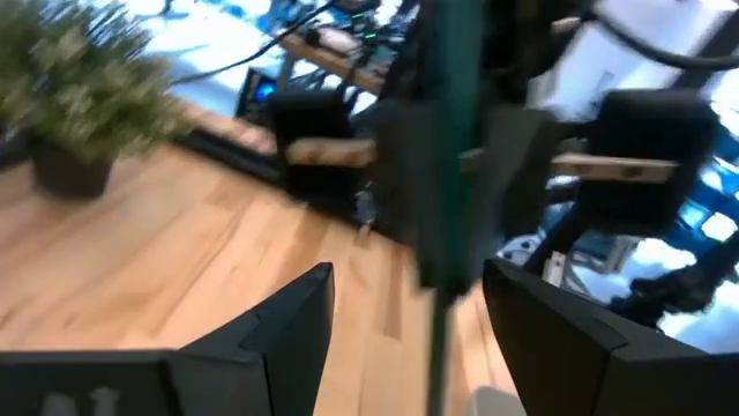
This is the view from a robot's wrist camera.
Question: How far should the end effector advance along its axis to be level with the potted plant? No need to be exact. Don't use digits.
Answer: twenty-three centimetres

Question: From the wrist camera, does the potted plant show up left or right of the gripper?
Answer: left

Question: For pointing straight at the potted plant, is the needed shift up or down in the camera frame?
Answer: up

